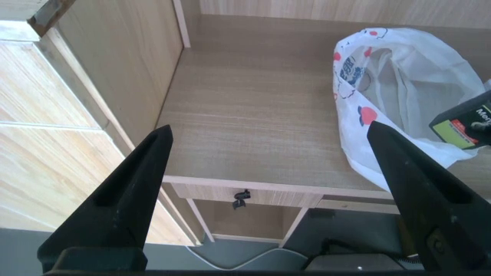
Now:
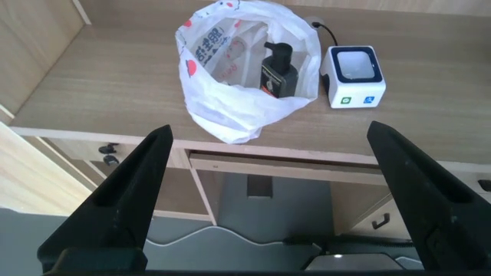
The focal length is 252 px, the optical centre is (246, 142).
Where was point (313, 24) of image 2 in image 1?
hidden
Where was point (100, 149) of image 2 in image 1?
[237, 196]
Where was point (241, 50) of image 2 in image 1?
[368, 81]
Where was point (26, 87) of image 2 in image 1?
[150, 126]
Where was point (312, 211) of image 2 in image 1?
[378, 231]
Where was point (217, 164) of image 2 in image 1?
[348, 205]
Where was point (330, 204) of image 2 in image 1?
[395, 224]
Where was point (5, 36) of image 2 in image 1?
[141, 72]
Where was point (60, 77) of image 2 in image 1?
[178, 111]
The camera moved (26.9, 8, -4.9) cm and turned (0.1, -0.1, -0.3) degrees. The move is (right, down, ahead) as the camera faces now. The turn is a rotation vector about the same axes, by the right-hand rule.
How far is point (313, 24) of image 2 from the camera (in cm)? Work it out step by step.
Same point in image 1: hidden, so can't triangulate
Depth ≈ 64.8 cm
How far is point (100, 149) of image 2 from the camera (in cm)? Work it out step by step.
Same point in image 1: (237, 196)
Lens distortion: small
With the camera's turn undone = (237, 196) rotated by (-0.1, 0.1, 0.3) degrees = (237, 196)
Disparity in x = 237 - 100 = 137 px
Pixels from centre = 237 - 246 = -9 px
Depth = (focal length * move right - pixels from centre * move ahead) / disparity = (252 * 26.9 - (-9) * (-4.9)) / 137 = (6778.8 - 44.1) / 137 = 6734.7 / 137 = 49.2 cm
